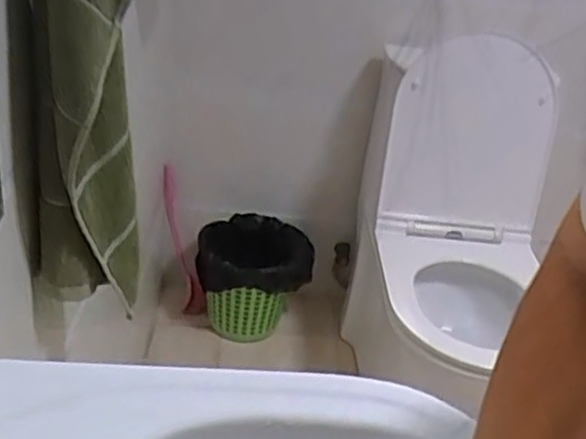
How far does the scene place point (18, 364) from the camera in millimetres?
517

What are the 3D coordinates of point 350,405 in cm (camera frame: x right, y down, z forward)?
(4.3, 14.0, 52.5)

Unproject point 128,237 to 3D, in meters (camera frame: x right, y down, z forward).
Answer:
(-0.178, 0.020, 0.767)

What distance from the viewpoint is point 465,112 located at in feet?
4.80

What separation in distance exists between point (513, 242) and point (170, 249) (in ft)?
2.88

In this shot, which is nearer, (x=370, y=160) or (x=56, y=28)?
(x=56, y=28)

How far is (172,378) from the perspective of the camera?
0.53 meters

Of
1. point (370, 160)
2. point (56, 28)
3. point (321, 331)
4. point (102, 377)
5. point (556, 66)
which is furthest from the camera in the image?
point (321, 331)

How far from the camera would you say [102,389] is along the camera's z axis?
0.51m

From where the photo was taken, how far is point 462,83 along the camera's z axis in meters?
1.43

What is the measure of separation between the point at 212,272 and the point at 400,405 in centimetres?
114.6

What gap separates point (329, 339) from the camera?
2.07 metres

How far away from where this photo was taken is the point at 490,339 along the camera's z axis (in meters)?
1.51

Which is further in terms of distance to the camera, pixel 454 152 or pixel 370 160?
pixel 370 160

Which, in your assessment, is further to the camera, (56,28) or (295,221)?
(295,221)

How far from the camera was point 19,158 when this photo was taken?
2.123 feet

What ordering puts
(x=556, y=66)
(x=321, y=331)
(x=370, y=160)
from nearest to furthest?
(x=556, y=66) → (x=370, y=160) → (x=321, y=331)

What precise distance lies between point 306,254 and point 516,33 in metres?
0.71

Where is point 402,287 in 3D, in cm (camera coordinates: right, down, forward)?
(24.2, 14.9, 153.3)

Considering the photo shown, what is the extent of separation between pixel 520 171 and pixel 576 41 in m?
0.29

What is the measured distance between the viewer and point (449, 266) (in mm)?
1487

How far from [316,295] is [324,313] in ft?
0.21

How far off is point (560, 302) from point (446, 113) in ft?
3.56
